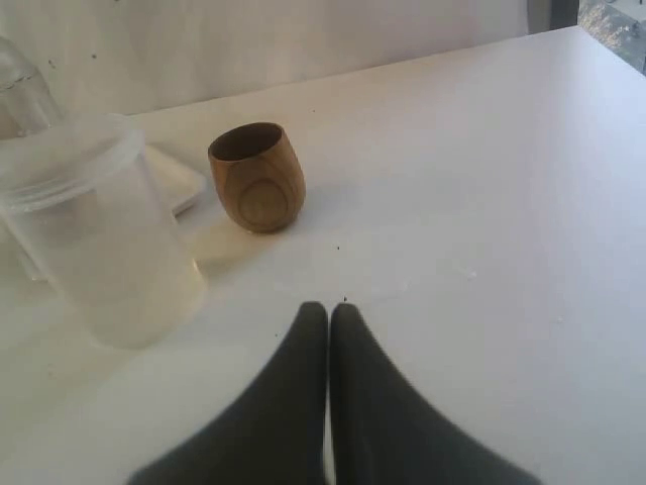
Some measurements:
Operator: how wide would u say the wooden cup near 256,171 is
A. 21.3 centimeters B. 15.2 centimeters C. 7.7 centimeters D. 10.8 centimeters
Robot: C. 7.7 centimeters
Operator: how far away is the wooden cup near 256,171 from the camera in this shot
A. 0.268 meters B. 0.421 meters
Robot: B. 0.421 meters
